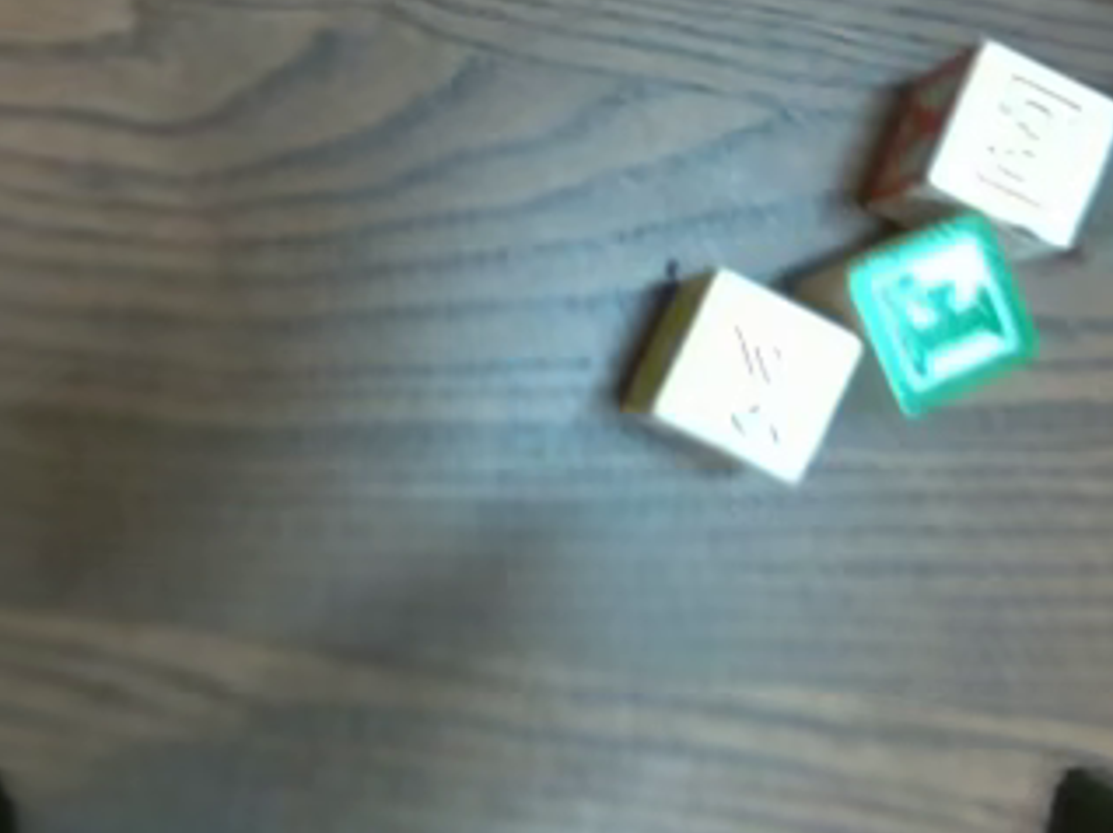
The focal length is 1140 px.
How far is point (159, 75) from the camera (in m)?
0.22
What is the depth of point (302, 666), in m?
0.23
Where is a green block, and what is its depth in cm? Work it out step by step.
Position in the image: (939, 302)
Edges: (907, 235), (979, 387)
Apparent size = sqrt((979 - 907)^2 + (387 - 235)^2) = 168 px
True size: about 3.1 cm
Depth = focal length * true size / apparent size = 1140 * 3.1 / 168 = 21.0 cm
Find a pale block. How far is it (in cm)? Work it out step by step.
Position in the image: (754, 362)
Edges: (711, 446), (780, 296)
Apparent size = sqrt((780 - 711)^2 + (446 - 296)^2) = 165 px
True size: about 3.0 cm
Depth = focal length * true size / apparent size = 1140 * 3.0 / 165 = 20.7 cm
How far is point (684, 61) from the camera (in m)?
0.23
